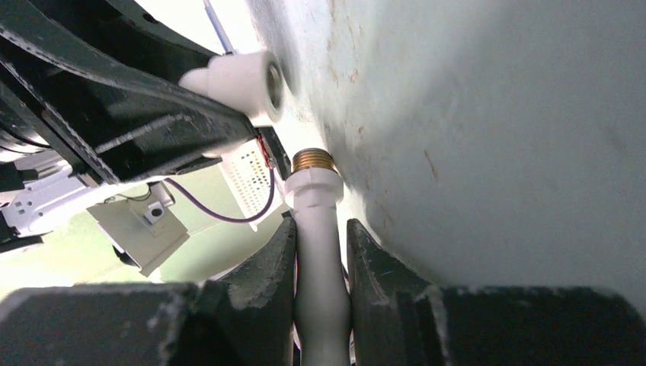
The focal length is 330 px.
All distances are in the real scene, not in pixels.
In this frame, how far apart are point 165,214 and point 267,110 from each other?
3.302ft

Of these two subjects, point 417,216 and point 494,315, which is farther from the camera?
point 417,216

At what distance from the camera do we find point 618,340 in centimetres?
3.0

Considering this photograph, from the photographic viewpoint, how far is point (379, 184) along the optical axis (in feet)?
0.363

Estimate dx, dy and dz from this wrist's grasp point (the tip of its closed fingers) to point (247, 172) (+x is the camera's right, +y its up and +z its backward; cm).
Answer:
(-20.4, 4.6, -70.8)

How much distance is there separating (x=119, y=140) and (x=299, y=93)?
9.5 centimetres

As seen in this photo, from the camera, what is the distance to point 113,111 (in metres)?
0.164

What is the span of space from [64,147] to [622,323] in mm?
216

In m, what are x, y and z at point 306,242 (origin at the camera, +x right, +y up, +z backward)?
(-0.007, -0.022, -0.125)

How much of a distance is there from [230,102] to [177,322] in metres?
0.138

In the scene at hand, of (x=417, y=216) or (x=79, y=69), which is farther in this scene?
(x=79, y=69)

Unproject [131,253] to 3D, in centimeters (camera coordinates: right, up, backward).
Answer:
(-42.5, -15.3, -71.2)

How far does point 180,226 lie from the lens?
107.8 cm

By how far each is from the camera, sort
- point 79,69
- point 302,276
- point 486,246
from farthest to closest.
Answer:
point 79,69 → point 302,276 → point 486,246

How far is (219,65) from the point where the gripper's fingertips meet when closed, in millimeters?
93

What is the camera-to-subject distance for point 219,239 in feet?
6.453

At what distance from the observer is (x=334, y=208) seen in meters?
0.140

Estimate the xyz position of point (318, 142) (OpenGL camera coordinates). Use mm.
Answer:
(-4, 21, -173)

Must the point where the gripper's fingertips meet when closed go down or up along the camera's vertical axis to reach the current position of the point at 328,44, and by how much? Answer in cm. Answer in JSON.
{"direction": "up", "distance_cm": 6.0}

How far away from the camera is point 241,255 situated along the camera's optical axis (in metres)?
2.207

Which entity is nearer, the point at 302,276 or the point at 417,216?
the point at 417,216

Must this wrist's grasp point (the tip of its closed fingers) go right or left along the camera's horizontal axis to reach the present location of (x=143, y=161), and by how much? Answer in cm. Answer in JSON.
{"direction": "left", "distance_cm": 9.9}

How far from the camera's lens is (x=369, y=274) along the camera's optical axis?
0.270 ft

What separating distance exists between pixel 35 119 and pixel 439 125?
0.190 m

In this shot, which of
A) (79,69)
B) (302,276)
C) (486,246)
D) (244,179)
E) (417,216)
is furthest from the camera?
(244,179)

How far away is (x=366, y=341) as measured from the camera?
2.87 inches

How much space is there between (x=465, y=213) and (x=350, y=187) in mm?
86
